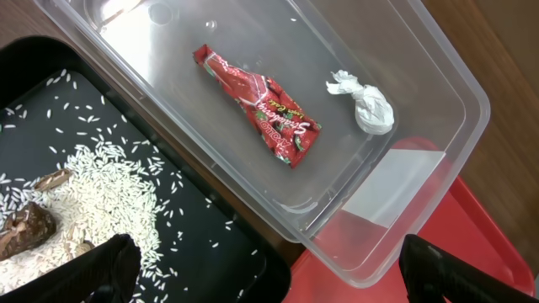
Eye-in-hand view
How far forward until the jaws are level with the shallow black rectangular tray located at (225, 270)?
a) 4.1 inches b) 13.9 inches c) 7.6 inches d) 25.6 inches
a

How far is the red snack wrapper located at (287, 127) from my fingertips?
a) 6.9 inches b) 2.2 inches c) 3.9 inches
a

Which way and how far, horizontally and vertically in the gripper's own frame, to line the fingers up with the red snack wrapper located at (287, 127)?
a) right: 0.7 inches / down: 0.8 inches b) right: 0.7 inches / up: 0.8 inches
a

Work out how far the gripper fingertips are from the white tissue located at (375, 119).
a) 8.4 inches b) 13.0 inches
a

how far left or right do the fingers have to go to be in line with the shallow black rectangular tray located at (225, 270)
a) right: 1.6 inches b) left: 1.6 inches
b

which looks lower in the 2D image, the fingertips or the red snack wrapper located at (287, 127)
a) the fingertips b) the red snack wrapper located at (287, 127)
a

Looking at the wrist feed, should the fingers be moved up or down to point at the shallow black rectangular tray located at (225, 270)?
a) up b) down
b

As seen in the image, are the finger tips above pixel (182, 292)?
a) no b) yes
b

